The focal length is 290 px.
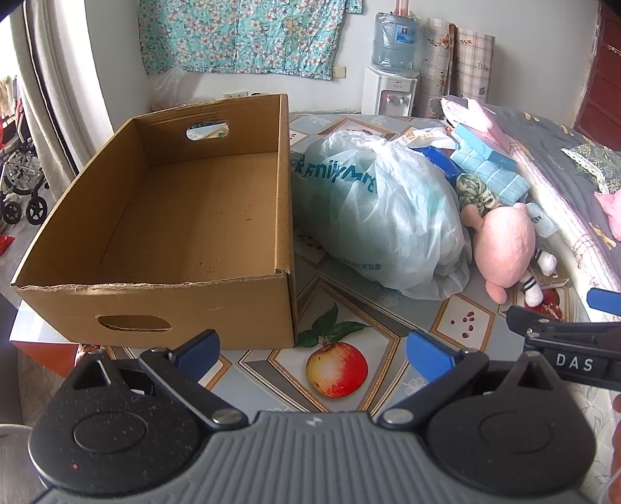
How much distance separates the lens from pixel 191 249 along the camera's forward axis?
1.171 feet

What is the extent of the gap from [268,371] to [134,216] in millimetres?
340

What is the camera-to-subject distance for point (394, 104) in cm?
159.6

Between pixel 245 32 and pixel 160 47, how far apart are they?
1.905 feet

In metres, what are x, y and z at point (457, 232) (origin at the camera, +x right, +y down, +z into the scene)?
(0.145, -0.033, 0.268)

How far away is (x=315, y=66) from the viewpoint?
1.591 m

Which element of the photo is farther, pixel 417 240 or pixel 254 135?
pixel 254 135

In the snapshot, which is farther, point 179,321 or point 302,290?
point 302,290

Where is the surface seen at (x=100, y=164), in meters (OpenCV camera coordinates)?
(-0.334, -0.156, 0.340)

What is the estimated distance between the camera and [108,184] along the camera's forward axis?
0.364 meters

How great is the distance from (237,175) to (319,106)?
5.632ft

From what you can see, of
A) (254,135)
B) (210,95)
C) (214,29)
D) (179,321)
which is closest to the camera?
(179,321)

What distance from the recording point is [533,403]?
5.3cm

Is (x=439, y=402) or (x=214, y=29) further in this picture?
(x=214, y=29)

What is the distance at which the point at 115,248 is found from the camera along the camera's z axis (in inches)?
14.07

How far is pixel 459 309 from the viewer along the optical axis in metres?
0.303

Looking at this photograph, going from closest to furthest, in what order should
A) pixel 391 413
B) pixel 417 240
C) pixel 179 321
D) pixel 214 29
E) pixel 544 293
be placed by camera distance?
pixel 391 413, pixel 179 321, pixel 417 240, pixel 544 293, pixel 214 29

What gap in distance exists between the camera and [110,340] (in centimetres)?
24.9

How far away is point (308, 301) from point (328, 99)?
6.340 feet

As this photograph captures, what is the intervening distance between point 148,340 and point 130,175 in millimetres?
343

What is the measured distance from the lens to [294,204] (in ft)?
1.172

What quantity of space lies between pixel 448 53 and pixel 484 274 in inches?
72.18

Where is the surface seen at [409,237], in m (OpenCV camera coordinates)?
(0.092, -0.027, 0.267)
